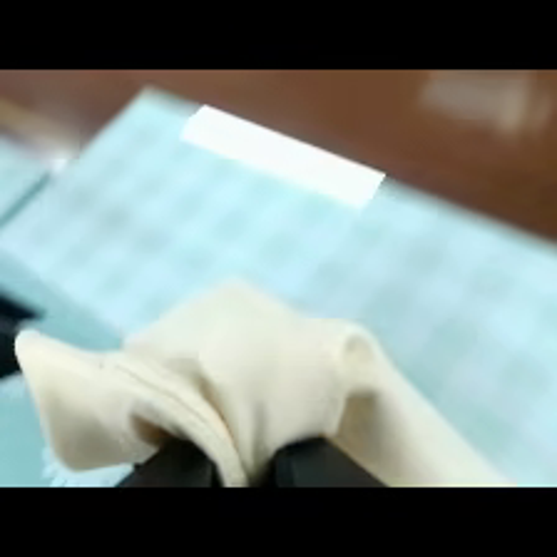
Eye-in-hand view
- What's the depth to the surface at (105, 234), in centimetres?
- About 79.9 centimetres.
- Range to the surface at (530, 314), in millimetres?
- I'd estimate 578 millimetres.
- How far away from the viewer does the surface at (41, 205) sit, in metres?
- 0.860 metres or so.
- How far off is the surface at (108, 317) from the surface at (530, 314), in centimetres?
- Roughly 49.2 centimetres.
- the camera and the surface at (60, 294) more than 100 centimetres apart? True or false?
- false
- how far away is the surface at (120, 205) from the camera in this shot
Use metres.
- It's about 0.817 metres away.
